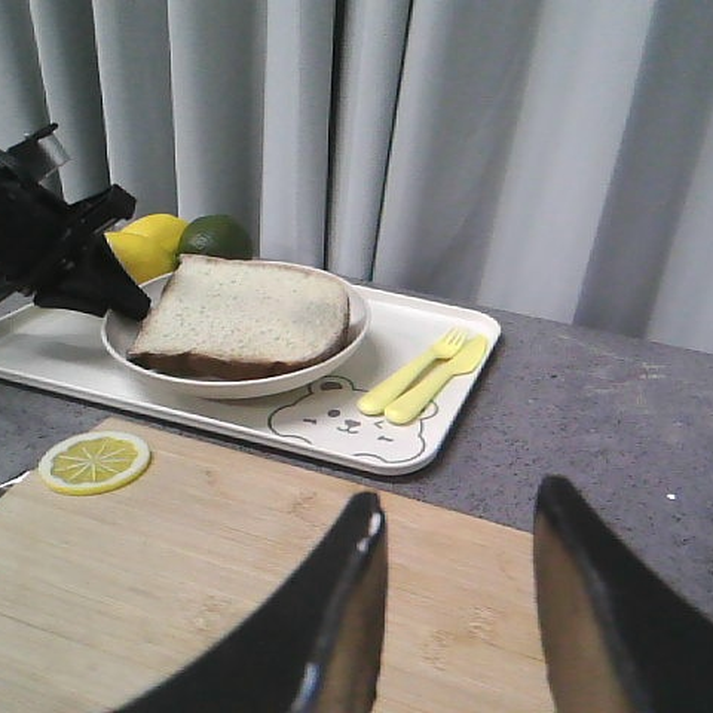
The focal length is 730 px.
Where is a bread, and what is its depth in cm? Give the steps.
Pixel: (235, 320)
Endpoints: (151, 312), (346, 328)
Size in the image = √((346 − 151)² + (328 − 312)²) = 196 px
Actual size ≈ 14.2 cm
Depth = focal length × actual size ÷ size in the image = 730 × 14.2 ÷ 196 = 52.9 cm
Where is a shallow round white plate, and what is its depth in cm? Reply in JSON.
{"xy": [119, 330], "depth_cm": 54.9}
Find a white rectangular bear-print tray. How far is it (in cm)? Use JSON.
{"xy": [49, 349], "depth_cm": 57.4}
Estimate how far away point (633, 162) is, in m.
0.679
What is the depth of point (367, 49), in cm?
67.2
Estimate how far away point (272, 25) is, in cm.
69.2
